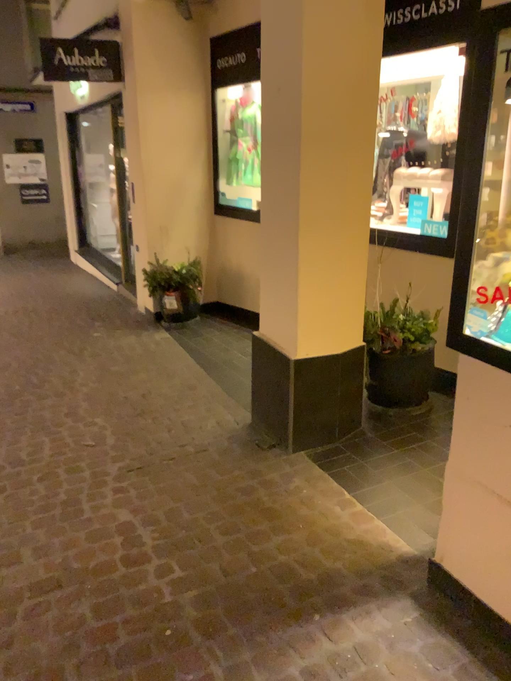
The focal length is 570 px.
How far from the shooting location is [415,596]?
1826 mm

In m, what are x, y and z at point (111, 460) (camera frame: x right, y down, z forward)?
(-0.72, 0.64, 2.84)

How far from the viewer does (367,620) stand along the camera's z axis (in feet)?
5.71

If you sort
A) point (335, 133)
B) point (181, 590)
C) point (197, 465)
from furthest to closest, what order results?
point (197, 465)
point (335, 133)
point (181, 590)

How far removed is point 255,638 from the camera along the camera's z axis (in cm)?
169

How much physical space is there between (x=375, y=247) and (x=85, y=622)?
2110 millimetres

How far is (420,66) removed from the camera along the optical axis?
3.83 meters

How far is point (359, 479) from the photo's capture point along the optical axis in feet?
8.30

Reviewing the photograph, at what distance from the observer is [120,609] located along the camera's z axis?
1835 mm

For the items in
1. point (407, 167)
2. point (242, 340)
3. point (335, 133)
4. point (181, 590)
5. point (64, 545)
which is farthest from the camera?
point (242, 340)

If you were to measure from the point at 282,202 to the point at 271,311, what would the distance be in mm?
553

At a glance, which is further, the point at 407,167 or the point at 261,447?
the point at 407,167

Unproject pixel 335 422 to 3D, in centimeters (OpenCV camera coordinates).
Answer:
(40, 45, 283)

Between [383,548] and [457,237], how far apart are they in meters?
1.17

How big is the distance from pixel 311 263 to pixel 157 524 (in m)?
1.29

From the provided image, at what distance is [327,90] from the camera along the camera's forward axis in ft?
7.68

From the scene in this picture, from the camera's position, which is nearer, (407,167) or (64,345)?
(407,167)

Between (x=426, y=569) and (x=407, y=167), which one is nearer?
(x=426, y=569)

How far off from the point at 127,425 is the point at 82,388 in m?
0.77

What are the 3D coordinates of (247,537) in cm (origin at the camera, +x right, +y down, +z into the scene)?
(-3, 78, 216)

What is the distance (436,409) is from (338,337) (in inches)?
31.9

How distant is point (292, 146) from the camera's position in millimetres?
2498

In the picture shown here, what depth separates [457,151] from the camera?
154cm
